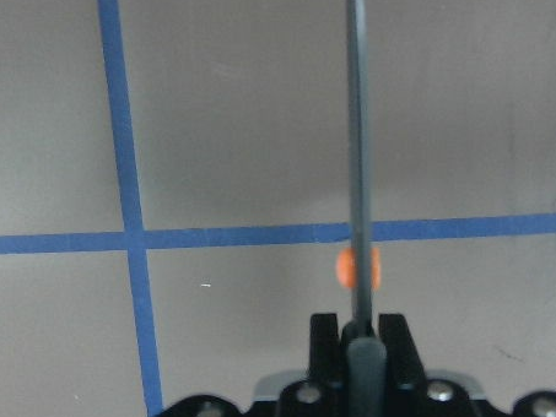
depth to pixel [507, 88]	260 millimetres
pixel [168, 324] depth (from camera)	308 millimetres
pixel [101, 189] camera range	295 millimetres
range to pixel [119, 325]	311 millimetres
